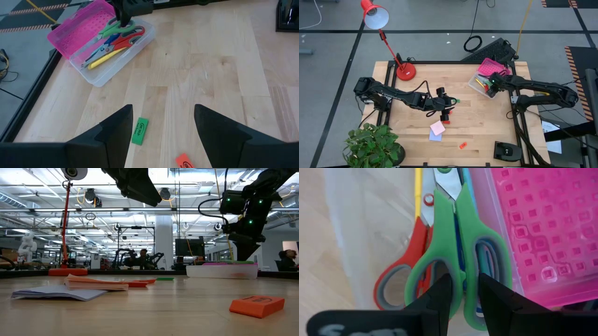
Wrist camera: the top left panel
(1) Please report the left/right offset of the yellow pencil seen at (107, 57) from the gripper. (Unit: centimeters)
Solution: The horizontal offset in the image from the tool tip to the yellow pencil seen at (107, 57) is 12.6 cm left.
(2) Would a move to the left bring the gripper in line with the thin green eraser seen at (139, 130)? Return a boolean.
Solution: true
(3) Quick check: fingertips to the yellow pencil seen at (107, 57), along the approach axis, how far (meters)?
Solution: In the pointing direction, the distance still to close between the jaws and the yellow pencil seen at (107, 57) is 0.305 m.
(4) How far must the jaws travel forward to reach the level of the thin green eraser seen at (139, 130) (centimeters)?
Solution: Projected onto the approach axis, the distance from the fingertips to the thin green eraser seen at (139, 130) comes to 14.2 cm.
